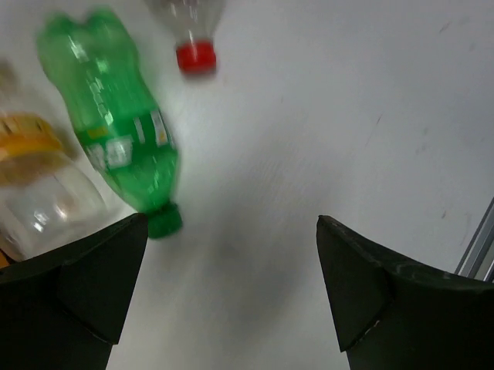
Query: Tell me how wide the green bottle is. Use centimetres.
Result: 5.6
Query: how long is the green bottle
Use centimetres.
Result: 15.7
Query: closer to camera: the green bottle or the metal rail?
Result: green bottle
